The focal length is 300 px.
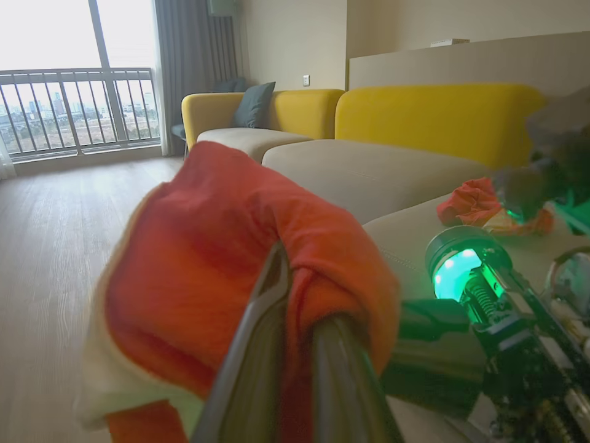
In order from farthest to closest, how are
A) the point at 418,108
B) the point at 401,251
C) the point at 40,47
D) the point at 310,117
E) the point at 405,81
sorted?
the point at 40,47
the point at 310,117
the point at 405,81
the point at 418,108
the point at 401,251

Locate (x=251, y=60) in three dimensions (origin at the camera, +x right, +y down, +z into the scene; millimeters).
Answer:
(-481, -1775, 3252)

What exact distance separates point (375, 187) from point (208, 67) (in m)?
2.999

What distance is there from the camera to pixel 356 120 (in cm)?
175.7

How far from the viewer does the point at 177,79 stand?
320.2 centimetres

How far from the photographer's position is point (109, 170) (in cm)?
284.1

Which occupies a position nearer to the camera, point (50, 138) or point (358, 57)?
point (358, 57)

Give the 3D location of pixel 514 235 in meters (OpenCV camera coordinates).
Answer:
(0.411, 0.027, 0.544)

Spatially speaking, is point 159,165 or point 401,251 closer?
point 401,251

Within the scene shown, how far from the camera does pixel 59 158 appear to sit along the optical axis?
9.362 ft

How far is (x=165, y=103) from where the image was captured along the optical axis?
10.535 ft

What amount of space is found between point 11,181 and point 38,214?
118.9cm

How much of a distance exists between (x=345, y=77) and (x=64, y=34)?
2.877 metres

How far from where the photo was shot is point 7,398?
0.710m

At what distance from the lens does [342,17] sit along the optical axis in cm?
210.3

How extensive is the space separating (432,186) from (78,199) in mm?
2201

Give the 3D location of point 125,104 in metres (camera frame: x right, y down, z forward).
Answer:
(-1.898, -1.307, 3.339)

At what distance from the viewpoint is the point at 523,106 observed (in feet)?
3.673

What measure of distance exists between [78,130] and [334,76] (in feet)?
8.952

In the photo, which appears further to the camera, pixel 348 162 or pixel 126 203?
pixel 126 203

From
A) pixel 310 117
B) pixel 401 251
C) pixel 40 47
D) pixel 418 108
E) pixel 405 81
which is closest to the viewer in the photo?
pixel 401 251

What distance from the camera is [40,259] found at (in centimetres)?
132.1

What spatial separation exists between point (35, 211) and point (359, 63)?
232.8 cm
